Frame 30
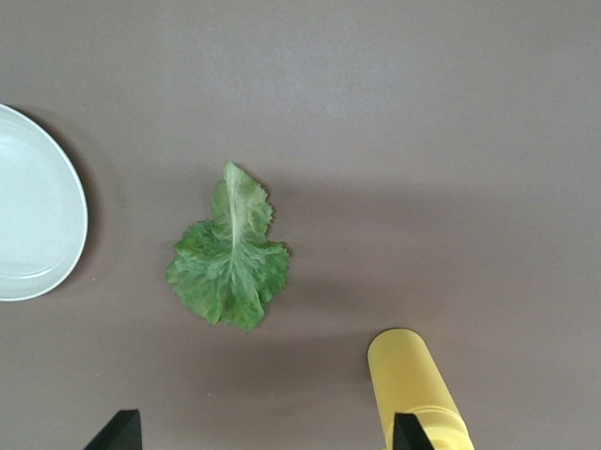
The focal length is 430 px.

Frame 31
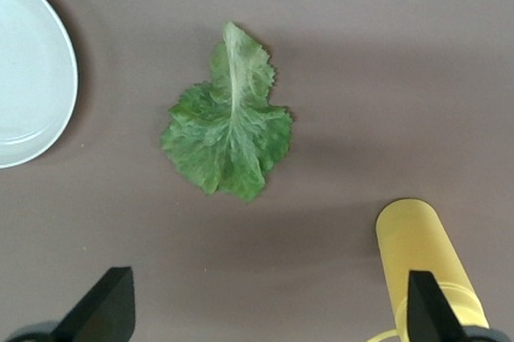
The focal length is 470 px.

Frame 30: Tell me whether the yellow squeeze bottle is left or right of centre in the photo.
right
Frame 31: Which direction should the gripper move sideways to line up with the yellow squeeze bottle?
right
